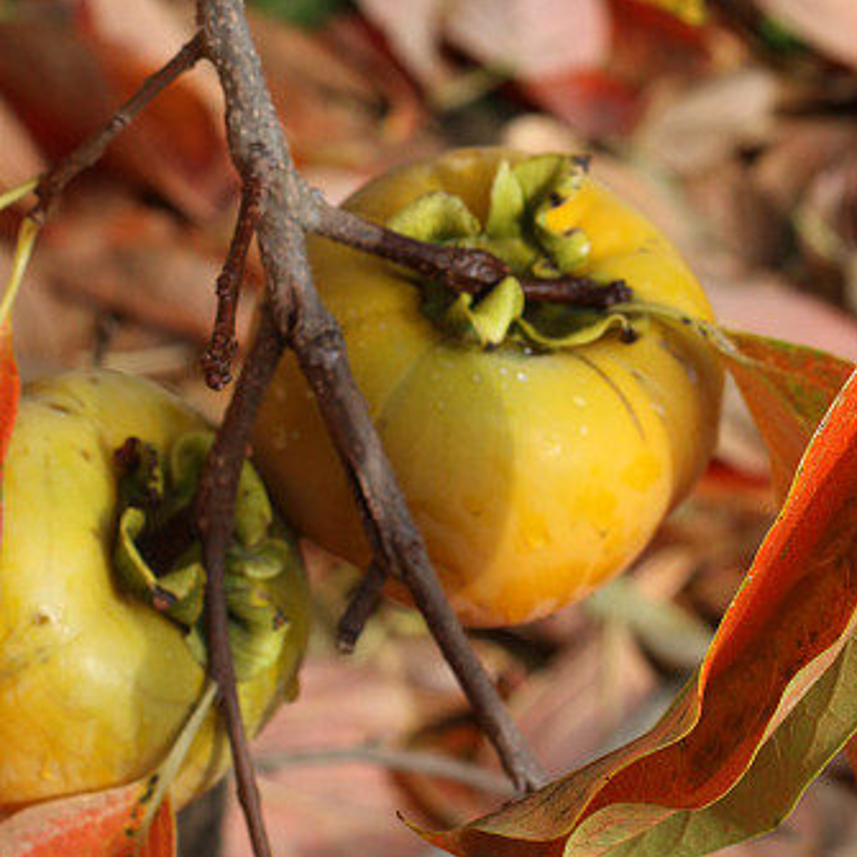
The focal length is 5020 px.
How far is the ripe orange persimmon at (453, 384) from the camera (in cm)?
83.3
